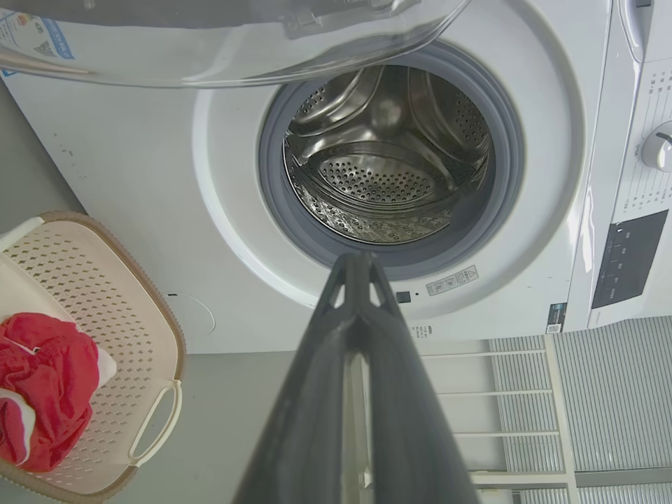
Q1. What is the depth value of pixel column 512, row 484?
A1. 2111 millimetres.

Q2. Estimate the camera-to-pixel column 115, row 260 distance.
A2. 471 millimetres.

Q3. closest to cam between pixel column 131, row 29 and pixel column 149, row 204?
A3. Pixel column 131, row 29.

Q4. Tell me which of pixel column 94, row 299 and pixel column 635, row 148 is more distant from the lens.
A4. Pixel column 94, row 299.

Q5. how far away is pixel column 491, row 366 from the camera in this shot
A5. 2118 millimetres.

